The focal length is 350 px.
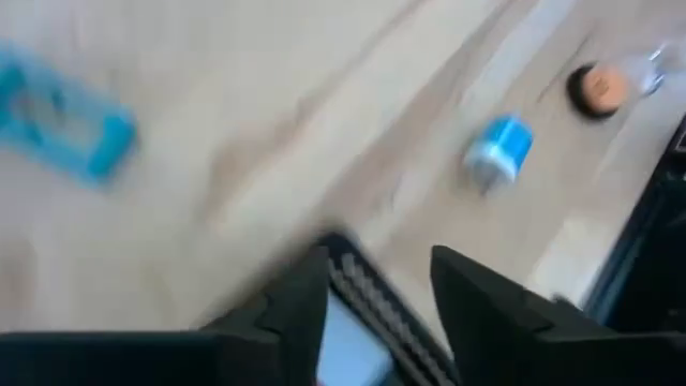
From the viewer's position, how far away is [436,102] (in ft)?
0.783

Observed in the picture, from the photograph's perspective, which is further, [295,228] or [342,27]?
[342,27]

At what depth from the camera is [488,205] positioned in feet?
0.771

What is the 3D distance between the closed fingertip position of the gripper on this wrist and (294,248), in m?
0.095

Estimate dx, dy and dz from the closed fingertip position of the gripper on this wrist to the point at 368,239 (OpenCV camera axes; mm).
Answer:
(3, 7, 99)

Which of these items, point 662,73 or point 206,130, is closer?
point 206,130

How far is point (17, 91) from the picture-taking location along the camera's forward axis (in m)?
0.171

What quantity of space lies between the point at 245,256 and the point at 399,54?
166 mm

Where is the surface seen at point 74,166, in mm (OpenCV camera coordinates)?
(-134, -15, 170)

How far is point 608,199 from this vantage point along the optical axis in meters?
0.266

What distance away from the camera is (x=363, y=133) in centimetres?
22.0

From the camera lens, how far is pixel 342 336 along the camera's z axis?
0.191 meters

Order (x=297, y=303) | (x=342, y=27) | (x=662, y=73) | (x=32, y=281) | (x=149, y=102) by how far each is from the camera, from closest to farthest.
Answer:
(x=297, y=303) → (x=32, y=281) → (x=149, y=102) → (x=342, y=27) → (x=662, y=73)

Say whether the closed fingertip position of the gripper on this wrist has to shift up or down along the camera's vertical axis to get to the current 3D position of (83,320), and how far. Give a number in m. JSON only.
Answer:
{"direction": "down", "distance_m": 0.040}

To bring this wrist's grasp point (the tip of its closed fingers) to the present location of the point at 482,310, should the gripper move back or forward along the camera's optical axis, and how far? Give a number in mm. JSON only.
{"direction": "back", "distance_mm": 36}

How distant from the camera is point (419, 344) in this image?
0.207 meters

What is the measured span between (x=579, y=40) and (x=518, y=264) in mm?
202

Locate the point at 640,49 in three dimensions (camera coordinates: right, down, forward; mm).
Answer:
(264, -131, 308)

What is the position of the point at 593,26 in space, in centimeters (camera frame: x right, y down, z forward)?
(21.4, -14.7, 29.7)

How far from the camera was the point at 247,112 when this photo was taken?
0.202m

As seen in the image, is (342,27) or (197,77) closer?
(197,77)

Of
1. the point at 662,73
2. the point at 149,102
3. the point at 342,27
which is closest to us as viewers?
the point at 149,102

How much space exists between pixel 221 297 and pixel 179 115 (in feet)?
0.335

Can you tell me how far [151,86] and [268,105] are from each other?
64mm

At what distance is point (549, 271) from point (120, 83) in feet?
0.955

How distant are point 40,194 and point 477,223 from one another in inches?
9.67

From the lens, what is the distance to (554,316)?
0.206 feet
